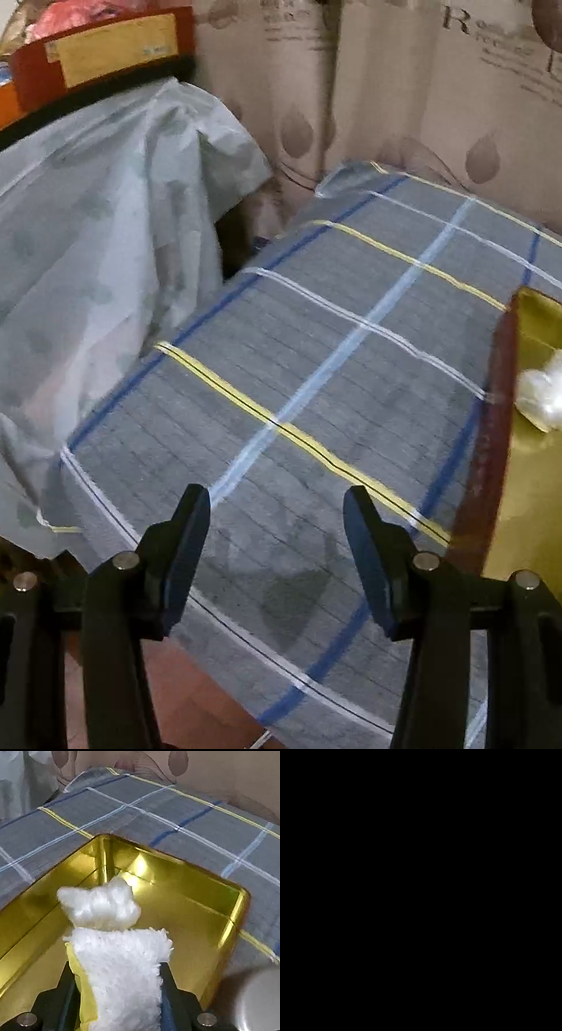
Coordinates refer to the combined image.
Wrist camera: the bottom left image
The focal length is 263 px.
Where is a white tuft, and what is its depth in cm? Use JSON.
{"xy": [97, 905], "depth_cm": 23.5}
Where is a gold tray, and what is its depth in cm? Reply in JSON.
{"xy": [16, 980], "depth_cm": 21.7}
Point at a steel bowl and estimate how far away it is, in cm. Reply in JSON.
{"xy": [276, 997], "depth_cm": 16.0}
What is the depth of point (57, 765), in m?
0.567
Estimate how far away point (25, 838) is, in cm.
36.9
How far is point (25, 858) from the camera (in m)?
0.337
